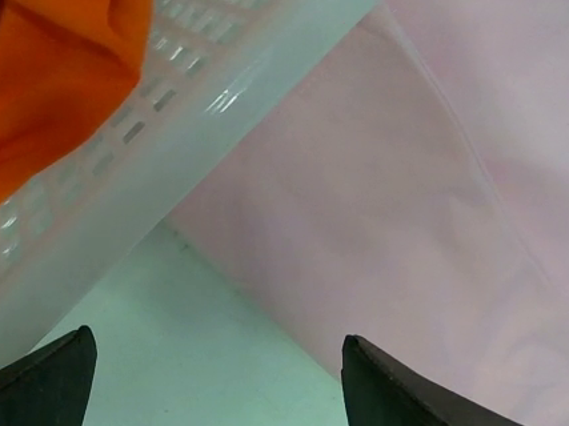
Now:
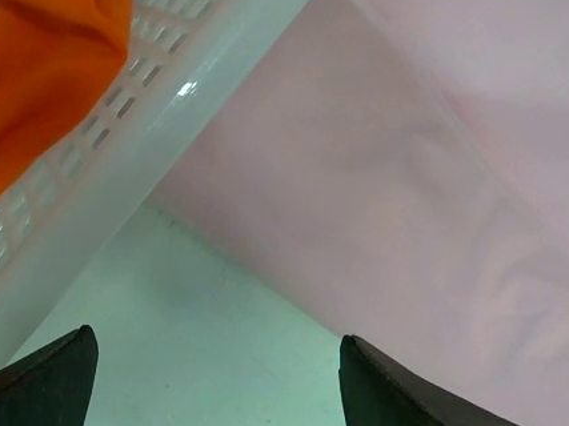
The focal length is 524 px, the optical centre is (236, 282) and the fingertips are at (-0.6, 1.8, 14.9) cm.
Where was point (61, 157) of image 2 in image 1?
[60, 179]
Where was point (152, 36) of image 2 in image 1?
[169, 55]
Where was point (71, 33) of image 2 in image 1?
[81, 47]
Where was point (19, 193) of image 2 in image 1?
[11, 211]
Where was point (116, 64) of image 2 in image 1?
[127, 86]
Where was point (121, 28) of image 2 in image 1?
[135, 48]
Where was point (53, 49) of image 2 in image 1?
[62, 61]
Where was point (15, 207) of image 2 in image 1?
[5, 225]
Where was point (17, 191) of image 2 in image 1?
[10, 208]
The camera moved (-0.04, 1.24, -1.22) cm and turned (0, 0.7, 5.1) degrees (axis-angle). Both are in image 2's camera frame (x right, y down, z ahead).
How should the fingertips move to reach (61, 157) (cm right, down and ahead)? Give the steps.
Same point in image 1: (60, 179)
Lens distortion: small
With the camera's turn undone = (60, 179) rotated by (0, -0.7, -5.1) degrees = (44, 195)
Shift in y = 195 - 157 = 38 px
Pixels from centre = 195 - 282 = -87 px
Depth = (focal length × move down - pixels from centre × move ahead) / shift = (524 × 1.24 - (-87) × (-1.22)) / 38 = (649.76 - 106.14) / 38 = 543.62 / 38 = 14.3 cm
Right of the camera = (x - centre x) × depth / focal length = (61 - 236) × 14.3 / 524 = -4.8 cm
Down from the camera = (y - centre y) × depth / focal length = (157 - 282) × 14.3 / 524 = -3.4 cm
Offset = (right, down, depth) - fingertips = (-4.8, -3.4, 14.3) - (-0.6, 1.8, 14.9) = (-4.2, -5.2, -0.6) cm
Is that point where the fingertips would close? no
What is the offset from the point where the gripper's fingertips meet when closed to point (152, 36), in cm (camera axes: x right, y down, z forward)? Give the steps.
Same point in image 1: (169, 55)
Lens distortion: small
With the camera's turn undone = (169, 55) rotated by (0, -0.7, -5.1) degrees = (143, 62)
Shift in y = 62 - 36 = 26 px
Pixels from centre = 62 - 282 = -220 px
Depth = (focal length × move down - pixels from centre × move ahead) / shift = (524 × 1.24 - (-220) × (-1.22)) / 26 = (649.76 - 268.4) / 26 = 381.36 / 26 = 14.7 cm
Right of the camera = (x - centre x) × depth / focal length = (152 - 236) × 14.7 / 524 = -2.4 cm
Down from the camera = (y - centre y) × depth / focal length = (36 - 282) × 14.7 / 524 = -6.9 cm
Offset = (right, down, depth) - fingertips = (-2.4, -6.9, 14.7) - (-0.6, 1.8, 14.9) = (-1.8, -8.7, -0.2) cm
Is that point where the fingertips would close? no
